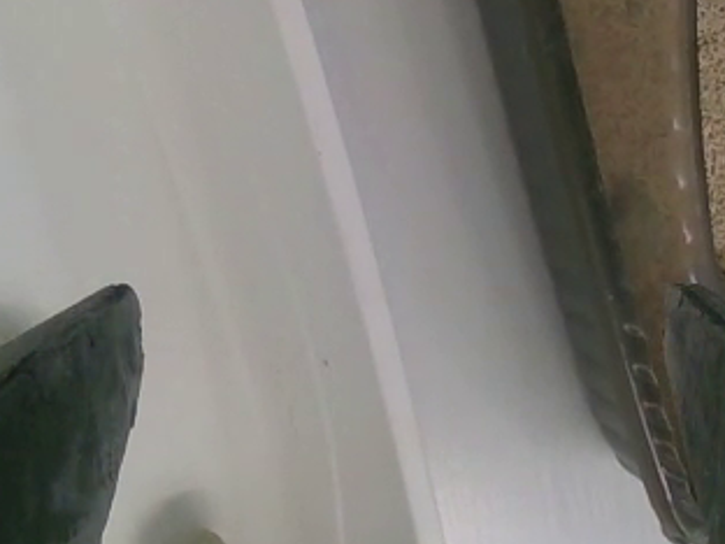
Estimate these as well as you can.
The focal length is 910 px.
Identify the one closer to the camera: the surface at column 280, row 510 or the surface at column 307, row 191.
Answer:
the surface at column 307, row 191
checking depth order, the surface at column 479, row 484 or the surface at column 82, row 377 nearer the camera?
Answer:
the surface at column 82, row 377
How far away from the viewer does the surface at column 205, row 173 sit? Give it in cm.
Answer:
approximately 29.4 cm
Find the distance between the surface at column 577, row 152 and the camera. Give it in cm.
Answer:
approximately 29.9 cm
Can you tell how far the surface at column 396, row 156 is from the camera? Give it in cm.
Answer:
approximately 33.3 cm
